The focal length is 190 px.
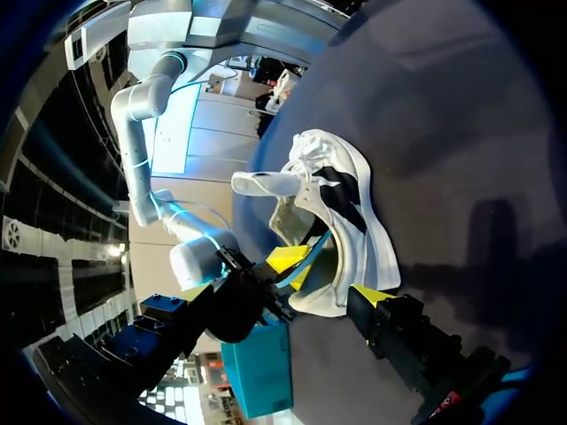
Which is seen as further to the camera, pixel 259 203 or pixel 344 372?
pixel 259 203

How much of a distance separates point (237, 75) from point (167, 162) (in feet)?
6.49

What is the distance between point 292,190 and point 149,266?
241.4 centimetres

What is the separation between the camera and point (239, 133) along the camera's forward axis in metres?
2.49

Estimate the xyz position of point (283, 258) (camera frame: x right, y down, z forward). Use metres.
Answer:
(0.002, 0.040, 0.181)

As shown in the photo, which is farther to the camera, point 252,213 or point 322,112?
point 252,213

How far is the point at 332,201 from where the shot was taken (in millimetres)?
192

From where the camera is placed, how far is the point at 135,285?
1.73 metres

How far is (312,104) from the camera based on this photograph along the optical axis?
36.9 cm

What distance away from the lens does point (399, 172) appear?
0.19 metres

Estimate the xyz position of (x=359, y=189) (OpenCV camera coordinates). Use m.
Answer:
(0.093, -0.032, 0.210)

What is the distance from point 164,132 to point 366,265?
214.9 centimetres

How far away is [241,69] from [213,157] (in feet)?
4.59

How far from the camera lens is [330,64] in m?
0.30

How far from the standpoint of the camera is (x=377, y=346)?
63 mm

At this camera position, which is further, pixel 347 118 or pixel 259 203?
pixel 259 203

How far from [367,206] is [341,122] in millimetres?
171

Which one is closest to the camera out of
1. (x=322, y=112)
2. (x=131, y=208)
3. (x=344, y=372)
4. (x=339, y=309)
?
(x=339, y=309)

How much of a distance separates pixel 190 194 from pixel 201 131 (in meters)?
0.92

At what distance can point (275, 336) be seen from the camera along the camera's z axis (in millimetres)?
393

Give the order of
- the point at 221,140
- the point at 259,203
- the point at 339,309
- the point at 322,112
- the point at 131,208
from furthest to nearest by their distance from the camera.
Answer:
the point at 221,140
the point at 131,208
the point at 259,203
the point at 322,112
the point at 339,309

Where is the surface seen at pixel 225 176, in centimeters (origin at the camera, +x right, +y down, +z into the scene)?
(-71.6, -51.2, 226.7)

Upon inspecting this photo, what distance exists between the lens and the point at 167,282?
1947mm
